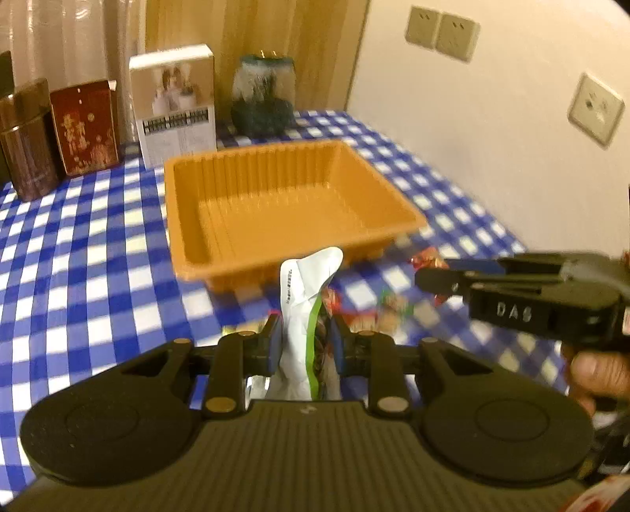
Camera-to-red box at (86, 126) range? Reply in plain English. About 34.1 cm from the camera.
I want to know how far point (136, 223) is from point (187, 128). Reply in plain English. I get 18.4 cm.
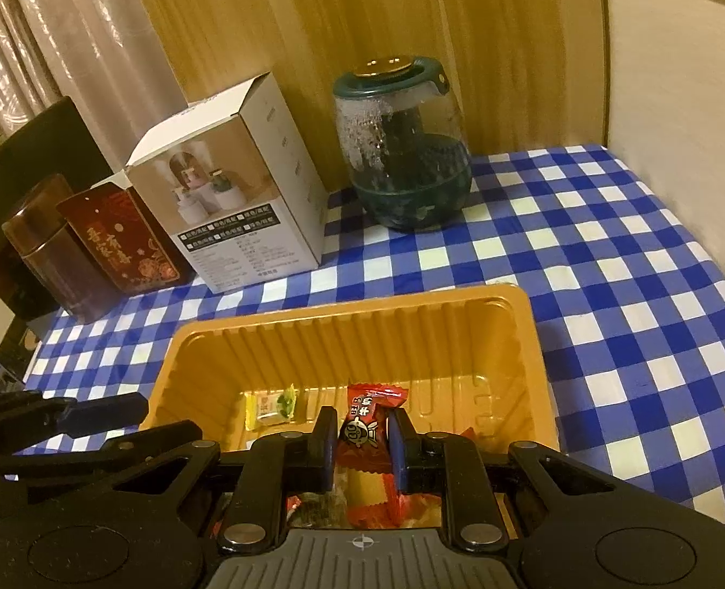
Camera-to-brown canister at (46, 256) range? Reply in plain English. About 38.9 cm from the camera.
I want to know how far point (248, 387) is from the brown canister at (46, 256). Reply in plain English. I get 33.3 cm.
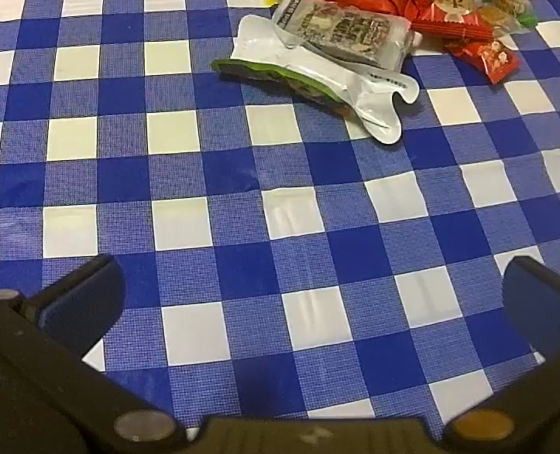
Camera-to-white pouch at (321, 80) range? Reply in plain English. About 30.3 cm from the camera.
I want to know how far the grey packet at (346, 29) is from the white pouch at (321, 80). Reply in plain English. I get 4.3 cm.
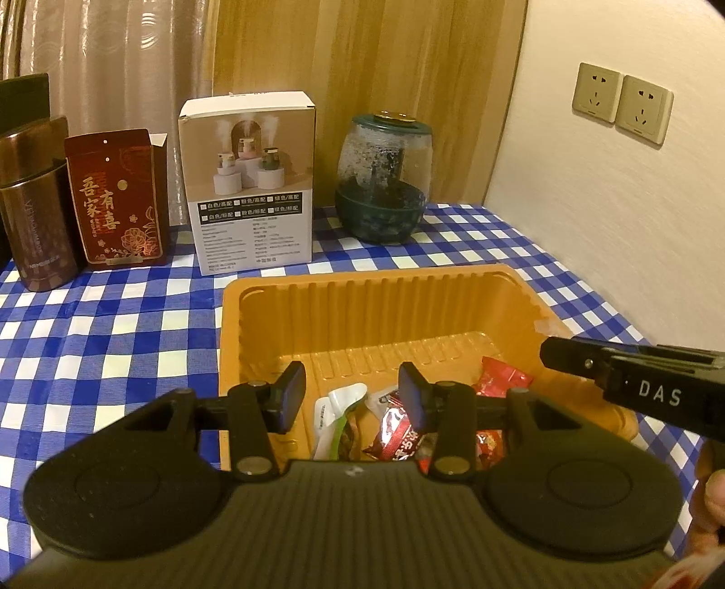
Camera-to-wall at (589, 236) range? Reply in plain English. About 42.7 cm from the camera.
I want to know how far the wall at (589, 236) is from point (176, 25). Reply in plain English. I get 131.2 cm.
